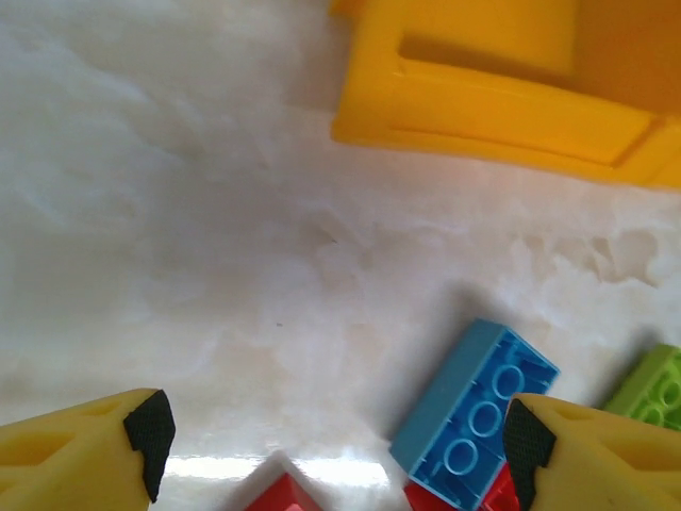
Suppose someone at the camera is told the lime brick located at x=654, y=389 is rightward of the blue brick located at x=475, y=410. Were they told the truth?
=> yes
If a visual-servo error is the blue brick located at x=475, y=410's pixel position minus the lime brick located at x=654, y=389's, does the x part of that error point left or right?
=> left
